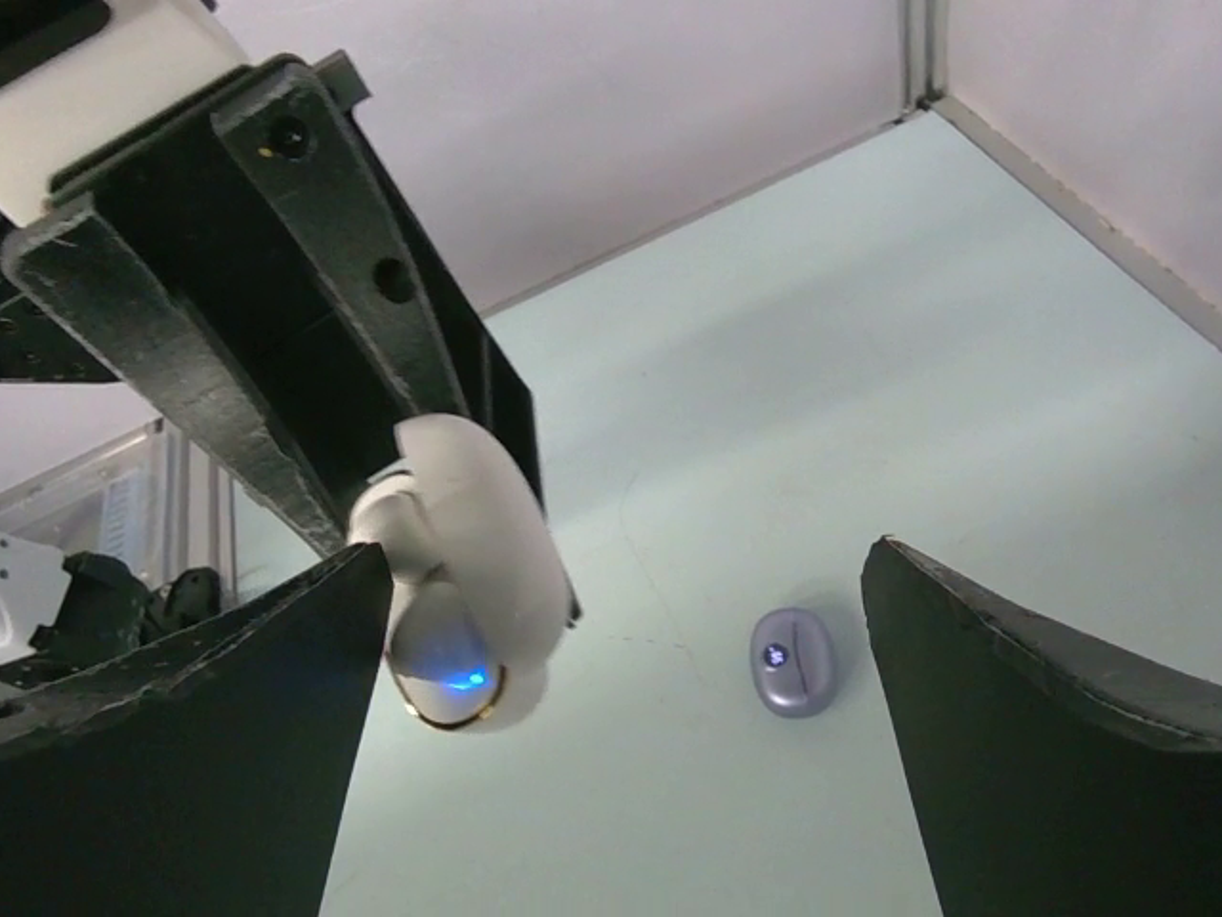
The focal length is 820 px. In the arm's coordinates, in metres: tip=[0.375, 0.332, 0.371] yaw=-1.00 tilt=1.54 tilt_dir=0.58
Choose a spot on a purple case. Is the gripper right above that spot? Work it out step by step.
Purple case: pixel (791, 663)
Going straight down, the gripper lands at: (797, 898)
Error right in the picture ≈ 0.013 m
Error up in the picture ≈ 0.115 m
Picture right, in the arm's axes = (cos(yaw), sin(yaw)) = (cos(-1.00), sin(-1.00)) = (0.540, -0.841)
Picture up, in the arm's axes = (-sin(yaw), cos(yaw)) = (0.841, 0.540)
Move = error right × picture right + error up × picture up = 0.013 × (0.540, -0.841) + 0.115 × (0.841, 0.540) = (0.104, 0.051) m
New position = tip + move = (0.375, 0.332) + (0.104, 0.051) = (0.479, 0.383) m
Distance to move = √(0.104² + 0.051²) = 0.116 m
Lined up (within 0.02 m)? 0.116 ≥ 0.02, so no
